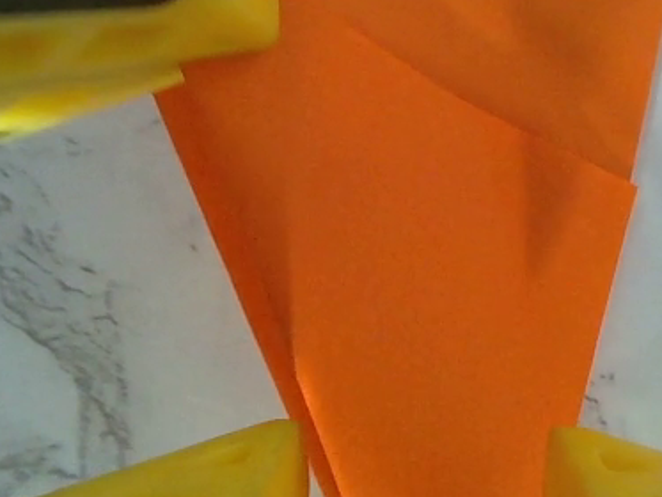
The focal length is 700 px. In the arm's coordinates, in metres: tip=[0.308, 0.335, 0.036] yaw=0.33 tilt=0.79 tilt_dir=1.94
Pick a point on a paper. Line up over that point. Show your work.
Paper: pixel (460, 222)
Where the gripper would land: (432, 460)
Error right in the image: about 0.005 m
Error up in the image: about 0.037 m
Image right, in the arm's axes = (cos(yaw), sin(yaw)) = (cos(0.33), sin(0.33)) = (0.946, 0.324)
Image up, in the arm's axes = (-sin(yaw), cos(yaw)) = (-0.324, 0.946)
Move = error right * image right + error up * image up = 0.005 * (0.946, 0.324) + 0.037 * (-0.324, 0.946) = (-0.007, 0.037) m
New position = tip + move = (0.308, 0.335) + (-0.007, 0.037) = (0.301, 0.372) m
Length of the move = sqrt((-0.007)^2 + 0.037^2) = 0.038 m
Lined up before moving (within 0.02 m)? 0.038 >= 0.02, so no
